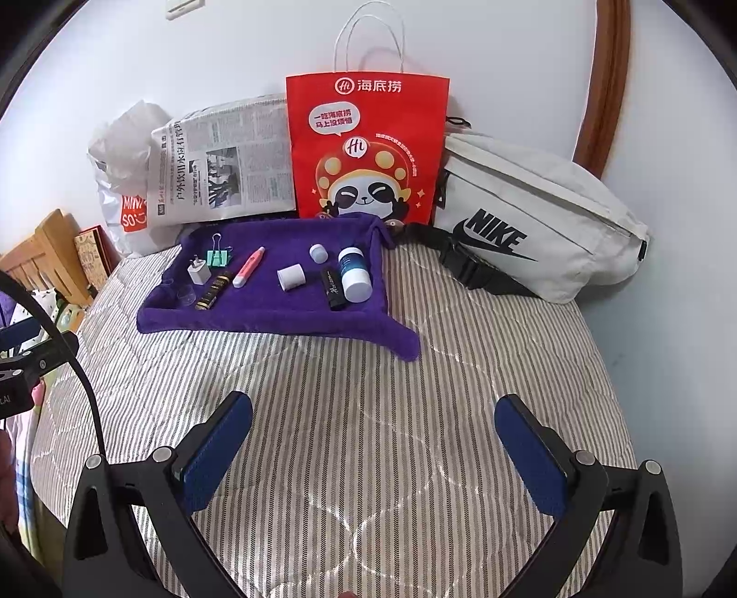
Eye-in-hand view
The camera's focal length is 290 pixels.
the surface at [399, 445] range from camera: 0.244 m
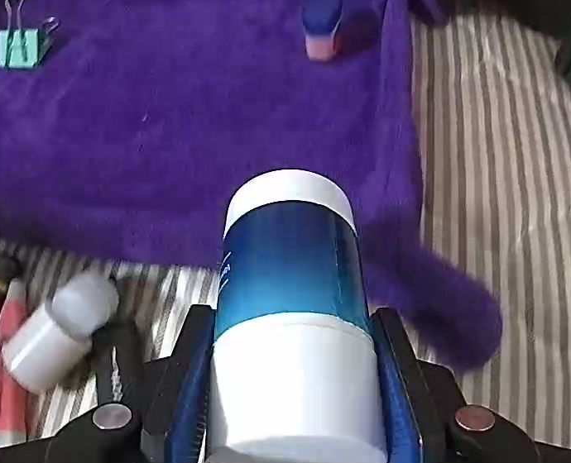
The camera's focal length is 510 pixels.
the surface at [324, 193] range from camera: 0.129 m
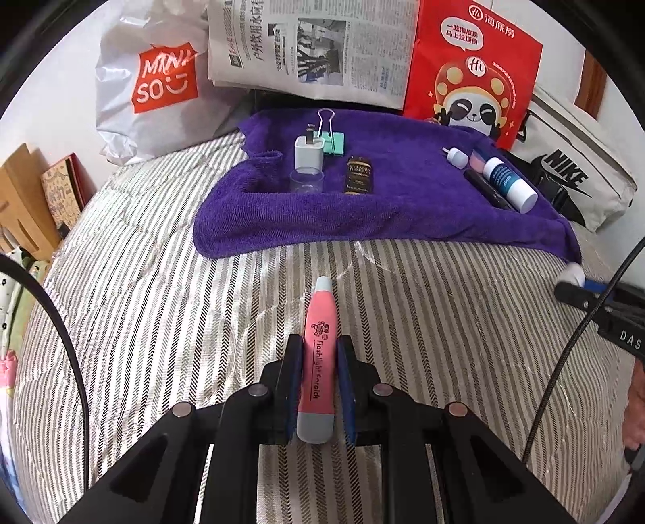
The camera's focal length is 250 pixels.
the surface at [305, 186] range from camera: 0.203 m
